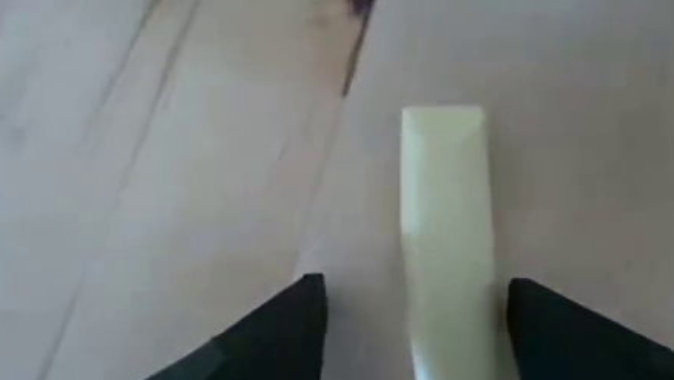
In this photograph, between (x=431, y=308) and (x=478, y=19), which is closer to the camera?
(x=431, y=308)

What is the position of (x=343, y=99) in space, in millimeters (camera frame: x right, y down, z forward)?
(2, -20, 115)

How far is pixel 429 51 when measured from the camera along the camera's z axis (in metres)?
0.12

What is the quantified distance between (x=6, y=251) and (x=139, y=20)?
2.32 inches

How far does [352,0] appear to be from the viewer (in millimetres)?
122

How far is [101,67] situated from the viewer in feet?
0.39

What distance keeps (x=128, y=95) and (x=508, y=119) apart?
0.09 meters

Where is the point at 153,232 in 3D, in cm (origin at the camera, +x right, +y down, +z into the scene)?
(-3.9, 0.9, 10.9)

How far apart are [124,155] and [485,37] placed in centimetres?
8.7

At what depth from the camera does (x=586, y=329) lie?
0.247 feet

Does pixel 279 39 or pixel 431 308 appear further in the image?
pixel 279 39

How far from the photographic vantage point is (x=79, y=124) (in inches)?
4.57

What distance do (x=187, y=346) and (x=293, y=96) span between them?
0.06 metres

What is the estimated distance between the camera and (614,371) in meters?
0.07

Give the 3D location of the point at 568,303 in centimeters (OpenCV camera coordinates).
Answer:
(4.2, 2.0, 8.7)

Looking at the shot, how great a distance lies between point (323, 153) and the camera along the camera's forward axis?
4.41 inches

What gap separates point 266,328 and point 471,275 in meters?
0.04

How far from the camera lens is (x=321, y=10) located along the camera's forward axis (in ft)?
0.40

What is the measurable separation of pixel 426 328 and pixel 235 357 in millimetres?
44

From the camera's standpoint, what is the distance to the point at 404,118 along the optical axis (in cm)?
11.2
